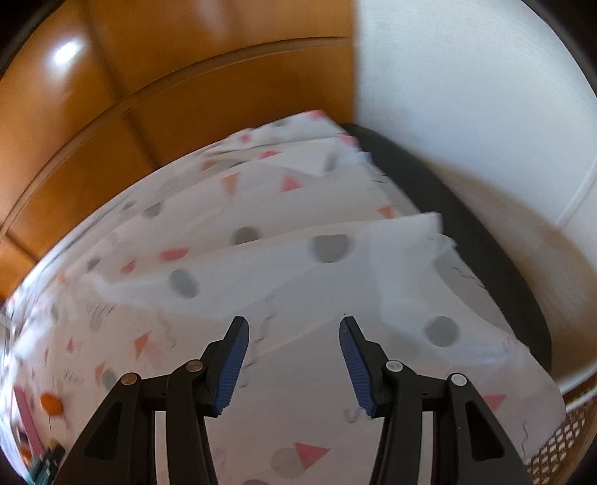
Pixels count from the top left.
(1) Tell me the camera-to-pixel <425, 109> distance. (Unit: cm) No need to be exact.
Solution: 25 centimeters
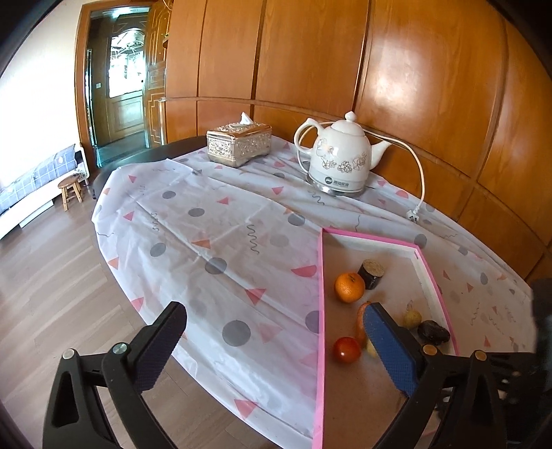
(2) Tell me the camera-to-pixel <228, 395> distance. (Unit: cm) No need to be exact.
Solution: 18 centimeters
